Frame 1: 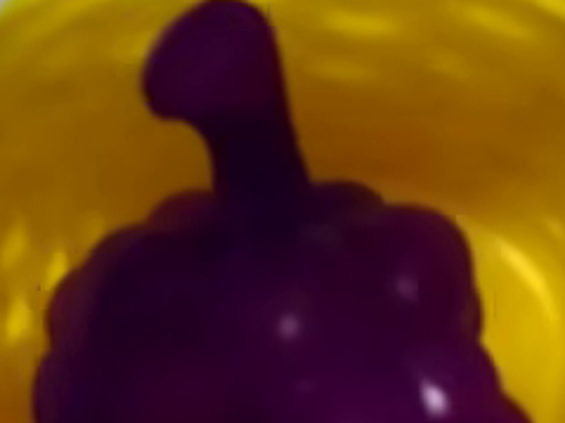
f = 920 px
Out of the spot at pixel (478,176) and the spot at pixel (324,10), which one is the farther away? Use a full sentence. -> Comparing how far the spot at pixel (478,176) and the spot at pixel (324,10) are from the camera, the farther is the spot at pixel (478,176).
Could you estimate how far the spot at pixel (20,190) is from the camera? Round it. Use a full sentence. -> The z-distance from the camera to the spot at pixel (20,190) is 16 centimeters.
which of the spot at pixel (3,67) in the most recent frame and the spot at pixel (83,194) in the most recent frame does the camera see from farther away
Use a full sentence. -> Given the spot at pixel (3,67) in the most recent frame and the spot at pixel (83,194) in the most recent frame, the farther one from the lens is the spot at pixel (83,194) in the most recent frame.
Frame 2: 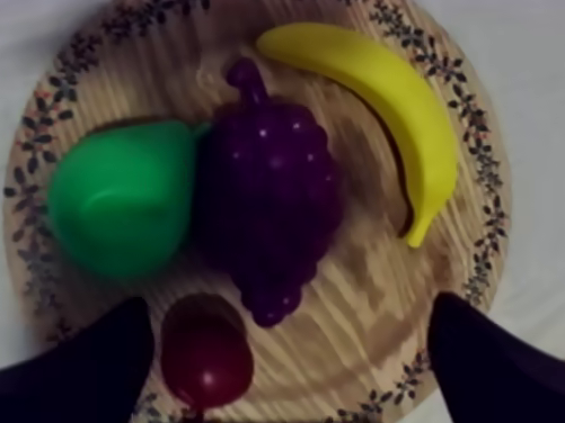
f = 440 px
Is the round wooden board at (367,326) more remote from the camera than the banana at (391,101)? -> yes
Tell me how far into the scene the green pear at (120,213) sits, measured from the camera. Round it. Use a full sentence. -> In camera coordinates, the green pear at (120,213) has a depth of 16 centimeters.
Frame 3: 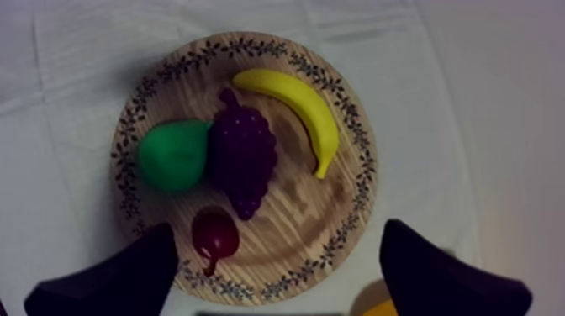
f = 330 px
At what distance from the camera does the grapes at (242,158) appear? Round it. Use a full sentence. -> From the lens, the grapes at (242,158) are about 30 centimeters away.
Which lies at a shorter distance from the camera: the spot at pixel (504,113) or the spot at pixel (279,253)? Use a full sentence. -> Comparing the spot at pixel (504,113) and the spot at pixel (279,253), the smaller distance from the camera belongs to the spot at pixel (279,253).
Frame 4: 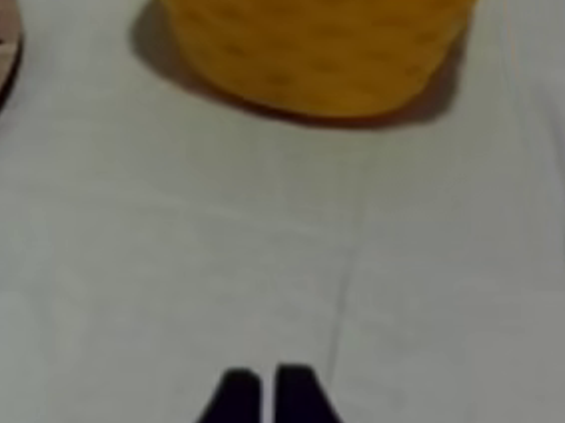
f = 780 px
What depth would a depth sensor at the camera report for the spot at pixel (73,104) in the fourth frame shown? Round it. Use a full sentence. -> The camera sees the spot at pixel (73,104) in the fourth frame shown at a depth of 38 centimeters.
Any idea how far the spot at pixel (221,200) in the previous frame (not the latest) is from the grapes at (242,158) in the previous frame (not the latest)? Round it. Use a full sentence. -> The actual distance between the spot at pixel (221,200) in the previous frame (not the latest) and the grapes at (242,158) in the previous frame (not the latest) is close to 6 centimeters.
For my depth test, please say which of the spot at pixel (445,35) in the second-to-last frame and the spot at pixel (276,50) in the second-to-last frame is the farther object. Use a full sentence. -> Comparing how far the spot at pixel (445,35) in the second-to-last frame and the spot at pixel (276,50) in the second-to-last frame are from the camera, the farther is the spot at pixel (445,35) in the second-to-last frame.
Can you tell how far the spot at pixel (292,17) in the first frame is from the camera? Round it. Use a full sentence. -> The distance from the camera to the spot at pixel (292,17) in the first frame is 17 centimeters.
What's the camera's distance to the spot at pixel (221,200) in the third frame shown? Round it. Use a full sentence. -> From the lens, the spot at pixel (221,200) in the third frame shown is about 34 centimeters away.
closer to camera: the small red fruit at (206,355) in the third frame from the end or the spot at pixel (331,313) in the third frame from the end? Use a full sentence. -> Comparing how far the small red fruit at (206,355) in the third frame from the end and the spot at pixel (331,313) in the third frame from the end are from the camera, the nearer is the small red fruit at (206,355) in the third frame from the end.
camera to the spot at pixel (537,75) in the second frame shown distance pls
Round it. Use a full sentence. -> The camera is separated from the spot at pixel (537,75) in the second frame shown by 28 centimeters.
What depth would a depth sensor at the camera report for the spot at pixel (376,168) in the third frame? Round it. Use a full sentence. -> In camera coordinates, the spot at pixel (376,168) in the third frame has a depth of 40 centimeters.
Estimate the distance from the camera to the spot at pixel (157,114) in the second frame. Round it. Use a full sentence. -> The estimated depth of the spot at pixel (157,114) in the second frame from the camera is 21 centimeters.
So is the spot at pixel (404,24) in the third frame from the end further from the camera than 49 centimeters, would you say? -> no
